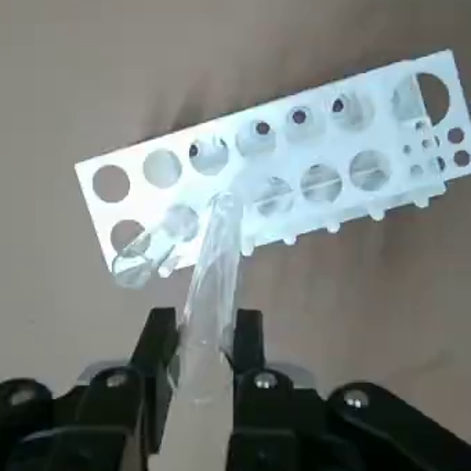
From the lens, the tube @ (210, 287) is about 16 centimetres away.
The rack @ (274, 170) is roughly 8 centimetres across.
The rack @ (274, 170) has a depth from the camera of 30 centimetres.
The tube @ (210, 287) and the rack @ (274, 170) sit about 15 centimetres from each other.
